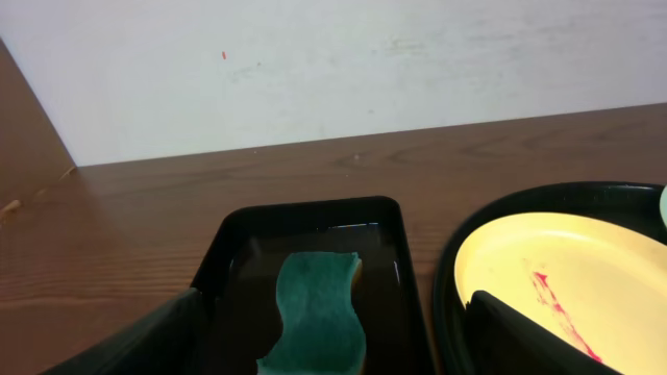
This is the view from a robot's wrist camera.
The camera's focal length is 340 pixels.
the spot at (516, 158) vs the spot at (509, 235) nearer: The spot at (509, 235)
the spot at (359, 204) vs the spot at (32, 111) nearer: The spot at (359, 204)
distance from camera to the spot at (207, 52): 540 mm
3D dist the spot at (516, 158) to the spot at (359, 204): 255 mm
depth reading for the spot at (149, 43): 533 mm
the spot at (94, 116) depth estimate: 600 mm
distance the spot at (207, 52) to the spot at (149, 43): 92 mm
